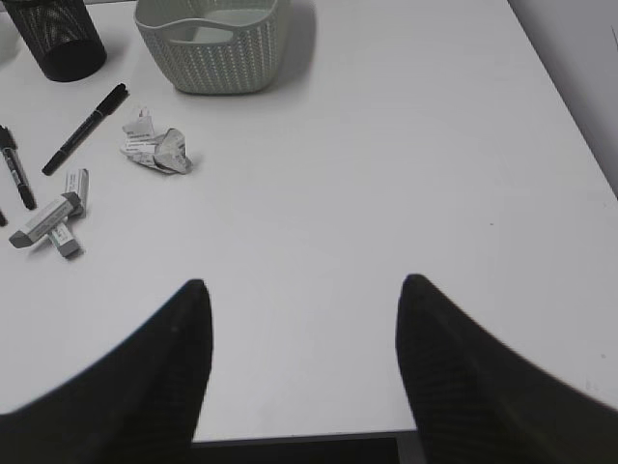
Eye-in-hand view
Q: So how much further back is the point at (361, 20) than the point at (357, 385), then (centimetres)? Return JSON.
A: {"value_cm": 27.3}
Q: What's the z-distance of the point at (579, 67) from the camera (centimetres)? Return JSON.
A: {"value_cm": 50.2}
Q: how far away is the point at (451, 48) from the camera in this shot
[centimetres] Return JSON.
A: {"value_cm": 56.0}
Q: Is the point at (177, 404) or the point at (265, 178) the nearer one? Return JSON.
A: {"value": "point at (177, 404)"}
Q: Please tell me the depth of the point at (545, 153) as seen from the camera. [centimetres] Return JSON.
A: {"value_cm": 45.3}
